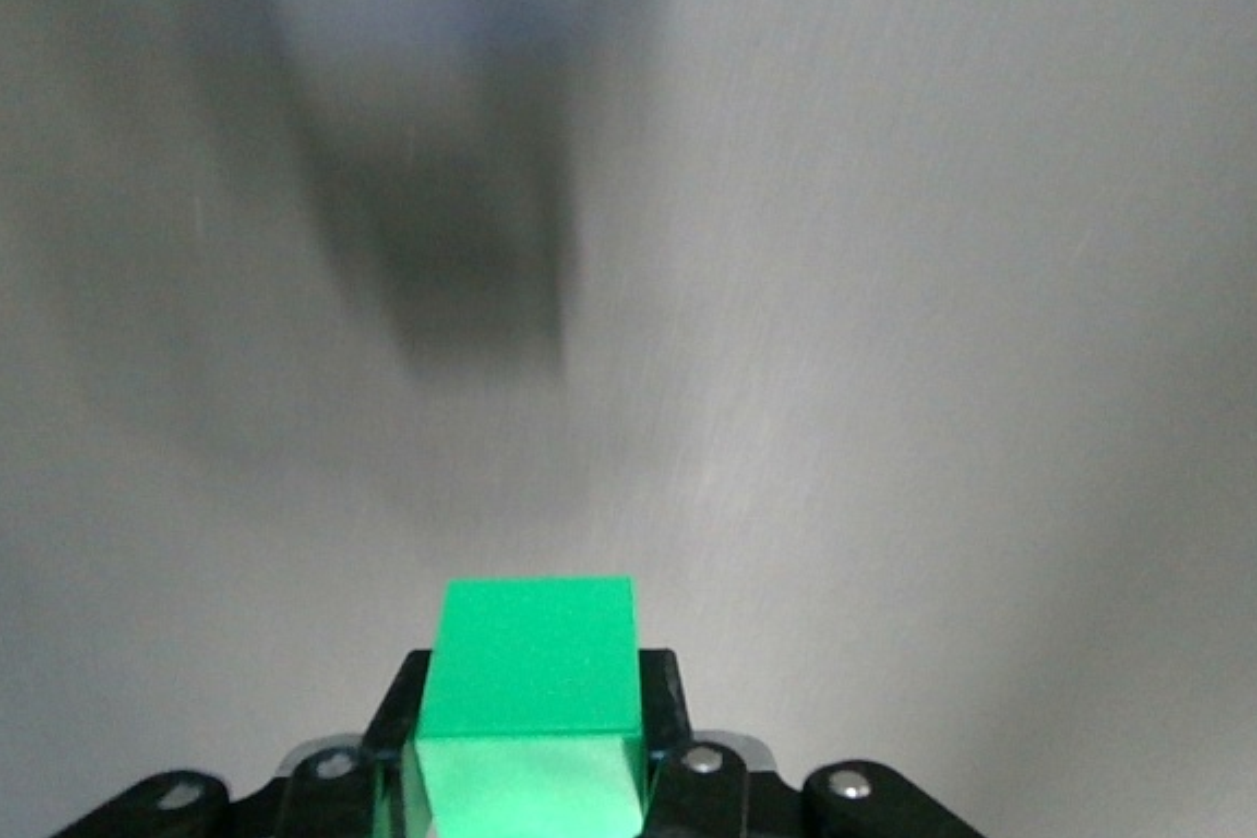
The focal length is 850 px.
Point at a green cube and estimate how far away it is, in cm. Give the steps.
Location: (533, 712)
Endpoints: (417, 725), (639, 718)
Span in pixels = √((639 - 417)² + (725 - 718)²) = 222 px
Actual span ≈ 3.4 cm
Distance = focal length × actual span / span in pixels = 850 × 3.4 / 222 = 13.0 cm
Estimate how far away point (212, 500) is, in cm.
21.8
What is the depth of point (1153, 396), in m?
0.206
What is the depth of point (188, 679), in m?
0.262
